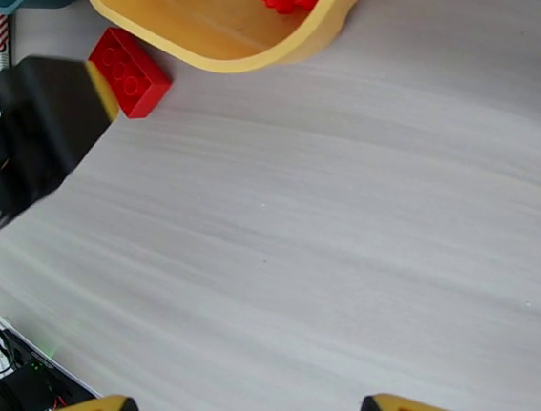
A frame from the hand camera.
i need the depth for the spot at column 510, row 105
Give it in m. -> About 0.174 metres
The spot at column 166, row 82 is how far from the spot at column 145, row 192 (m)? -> About 0.082 metres
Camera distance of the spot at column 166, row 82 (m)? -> About 0.249 metres
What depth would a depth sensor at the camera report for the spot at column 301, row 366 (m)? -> About 0.257 metres
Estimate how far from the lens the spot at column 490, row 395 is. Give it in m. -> About 0.204 metres
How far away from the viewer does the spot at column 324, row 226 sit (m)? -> About 0.232 metres
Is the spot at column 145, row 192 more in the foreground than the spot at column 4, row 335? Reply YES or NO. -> YES
